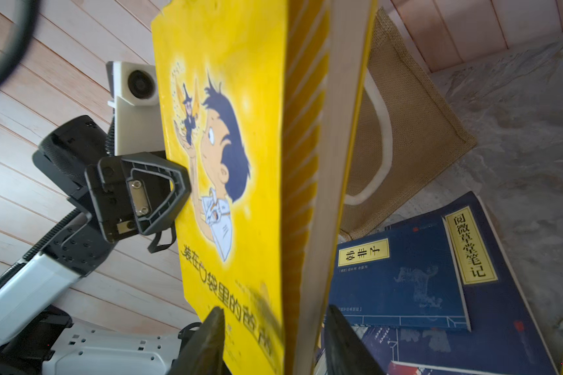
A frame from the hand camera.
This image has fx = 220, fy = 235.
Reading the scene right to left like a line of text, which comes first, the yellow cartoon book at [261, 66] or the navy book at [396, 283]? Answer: the navy book
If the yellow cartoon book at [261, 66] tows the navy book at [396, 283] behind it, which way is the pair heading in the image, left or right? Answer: left
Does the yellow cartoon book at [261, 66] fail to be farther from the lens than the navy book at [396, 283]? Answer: yes
